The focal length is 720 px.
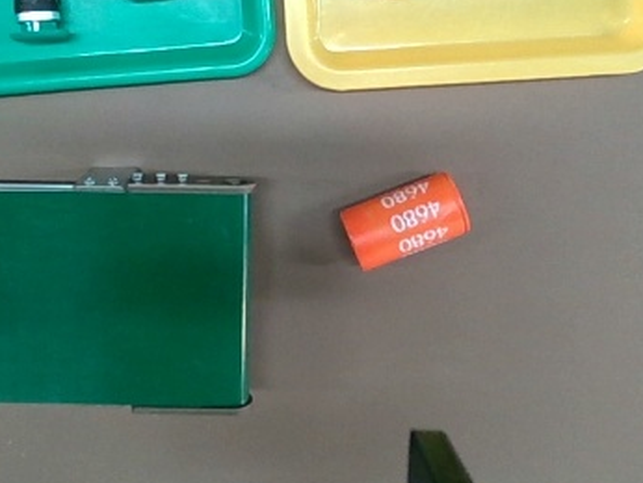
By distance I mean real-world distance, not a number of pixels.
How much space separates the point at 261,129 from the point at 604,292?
28.9cm

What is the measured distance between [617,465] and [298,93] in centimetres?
39.7

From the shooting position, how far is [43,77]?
0.466m

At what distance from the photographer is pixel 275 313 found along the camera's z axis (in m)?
0.553

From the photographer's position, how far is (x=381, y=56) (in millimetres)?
494

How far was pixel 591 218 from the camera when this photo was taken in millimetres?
551

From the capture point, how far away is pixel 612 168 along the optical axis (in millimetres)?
541

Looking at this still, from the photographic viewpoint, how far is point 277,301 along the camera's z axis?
55.0 centimetres

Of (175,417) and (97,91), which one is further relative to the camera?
(175,417)

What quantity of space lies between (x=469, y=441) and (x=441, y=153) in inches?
9.28

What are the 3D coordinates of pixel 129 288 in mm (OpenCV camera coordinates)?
(-126, 31, 466)

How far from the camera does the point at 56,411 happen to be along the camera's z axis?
563 millimetres

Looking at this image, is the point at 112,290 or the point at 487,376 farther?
the point at 487,376

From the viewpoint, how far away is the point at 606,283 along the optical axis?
568 mm

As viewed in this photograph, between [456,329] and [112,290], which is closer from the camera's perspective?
[112,290]

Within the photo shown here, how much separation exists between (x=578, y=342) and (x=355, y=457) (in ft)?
0.643

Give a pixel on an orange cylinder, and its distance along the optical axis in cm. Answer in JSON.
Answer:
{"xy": [404, 221], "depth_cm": 49.8}

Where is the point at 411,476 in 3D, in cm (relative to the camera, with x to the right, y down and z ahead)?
(1.8, 4.7, 15.0)
